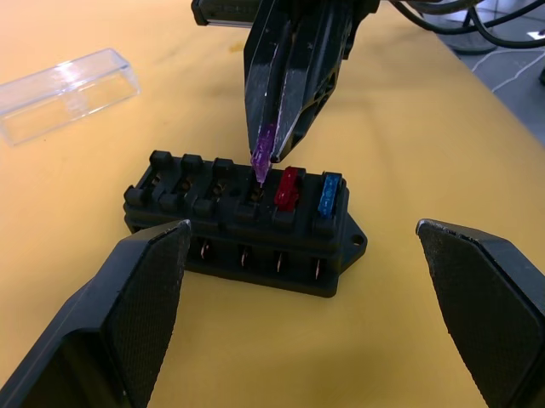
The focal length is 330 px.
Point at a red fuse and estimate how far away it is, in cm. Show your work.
Pixel: (289, 187)
Endpoints: (282, 210), (296, 167)
Span in pixels = √((296 − 282)² + (210 − 167)²) = 45 px
Real span ≈ 1.9 cm
Distance = focal length × real span ÷ span in pixels = 330 × 1.9 ÷ 45 = 13.9 cm
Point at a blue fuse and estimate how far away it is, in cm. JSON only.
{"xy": [330, 194], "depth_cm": 12.6}
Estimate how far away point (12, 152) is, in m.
0.20
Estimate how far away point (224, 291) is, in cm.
13.9
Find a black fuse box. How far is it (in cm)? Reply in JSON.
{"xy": [246, 233], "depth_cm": 12.9}
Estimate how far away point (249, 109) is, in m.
0.13
